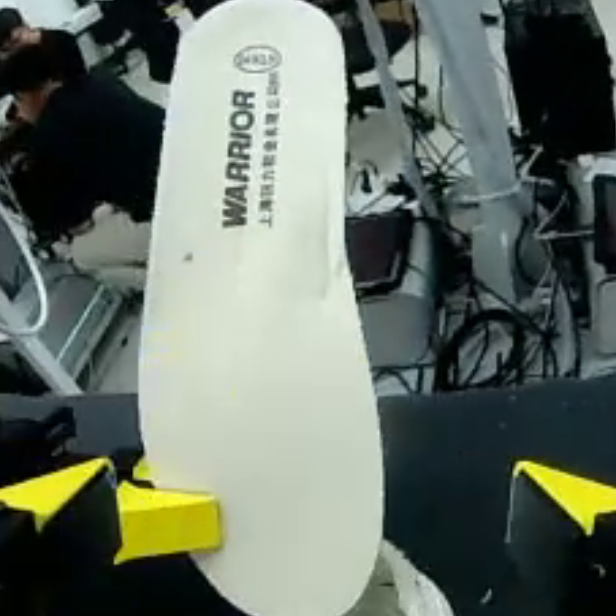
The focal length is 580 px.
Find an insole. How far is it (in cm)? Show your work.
Pixel: (253, 378)
Edges: (145, 324), (356, 303)
Size in pixels = √((356 - 145)² + (324 - 303)²) = 212 px
Physical size ≈ 7.6 cm
Depth = focal length × physical size / size in pixels = 580 × 7.6 / 212 = 20.8 cm
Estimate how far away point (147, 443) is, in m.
0.198
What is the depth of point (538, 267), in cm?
119.1
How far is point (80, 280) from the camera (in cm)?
188.5
